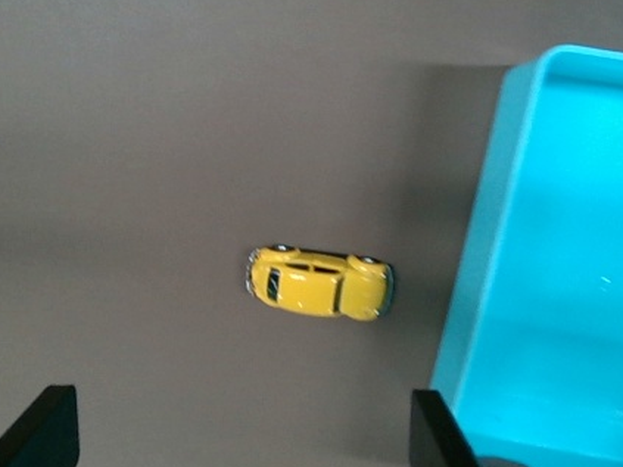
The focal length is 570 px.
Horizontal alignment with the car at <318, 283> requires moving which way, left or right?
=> I'd say right.
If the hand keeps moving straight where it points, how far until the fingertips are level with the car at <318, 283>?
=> The car at <318, 283> is 25.7 cm ahead.
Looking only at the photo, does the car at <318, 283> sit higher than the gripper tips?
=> Yes.
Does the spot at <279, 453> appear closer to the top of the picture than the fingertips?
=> No.
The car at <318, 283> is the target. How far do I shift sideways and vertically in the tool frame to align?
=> It's 3.7 cm right and 3.6 cm down.
